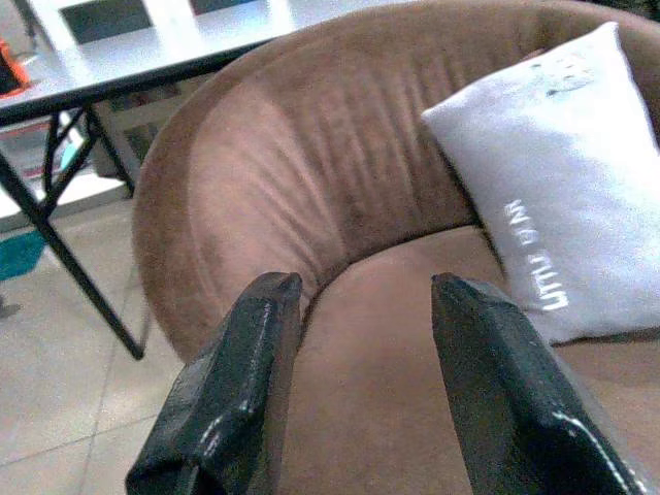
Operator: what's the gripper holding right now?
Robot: nothing
Operator: Give the depth of the pillow located at (561, 187) relative to the camera.
Robot: 49.9 cm.
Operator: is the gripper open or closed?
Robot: the gripper is open.
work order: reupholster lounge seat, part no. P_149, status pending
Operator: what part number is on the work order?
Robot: P_149
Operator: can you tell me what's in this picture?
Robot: a brown rounded chair with a light grey cushion on it, next to a table with black legs on a tiled floor, with two dark gripper fingers in front.
Operator: In this image, which is closer: the surface at (218, 261) or the surface at (215, 108)?
Robot: The surface at (218, 261).
Operator: Which is the far one, the surface at (219, 241) or the surface at (27, 471)?
Robot: The surface at (27, 471).
